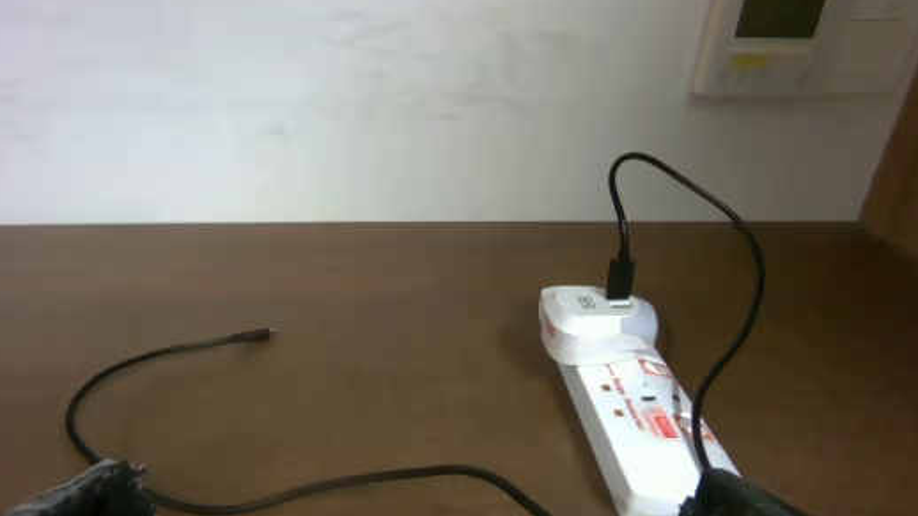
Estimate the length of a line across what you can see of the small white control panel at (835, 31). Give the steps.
True size: about 21.2 cm
Endpoints: (704, 31), (917, 31)
Size in pixels = 917 - 704 = 213 px
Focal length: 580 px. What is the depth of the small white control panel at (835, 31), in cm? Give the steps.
Depth = focal length * true size / size in pixels = 580 * 21.2 / 213 = 57.7 cm
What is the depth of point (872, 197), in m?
0.63
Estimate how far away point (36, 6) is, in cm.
50.5
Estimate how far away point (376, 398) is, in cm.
37.4
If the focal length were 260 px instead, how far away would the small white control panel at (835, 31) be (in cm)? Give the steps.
Depth = focal length * true size / size in pixels = 260 * 21.2 / 213 = 25.9 cm
